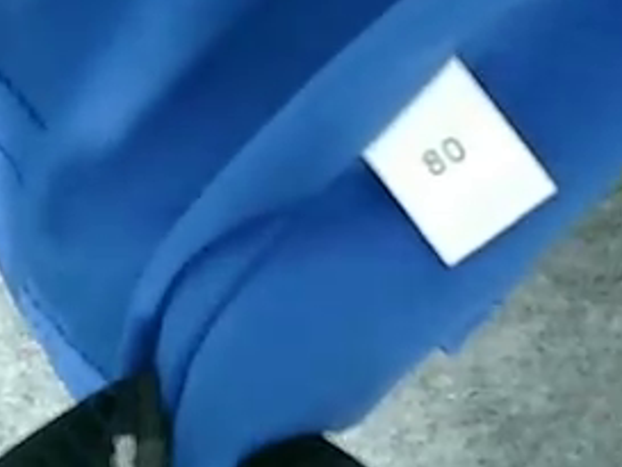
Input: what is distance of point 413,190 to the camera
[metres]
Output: Approximately 0.125 m
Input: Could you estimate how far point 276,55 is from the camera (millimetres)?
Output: Approximately 125 mm
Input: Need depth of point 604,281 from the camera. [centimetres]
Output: Approximately 18.3 cm
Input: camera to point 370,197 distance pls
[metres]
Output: Approximately 0.124 m
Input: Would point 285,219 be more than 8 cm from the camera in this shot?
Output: Yes
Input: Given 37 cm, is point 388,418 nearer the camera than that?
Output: Yes
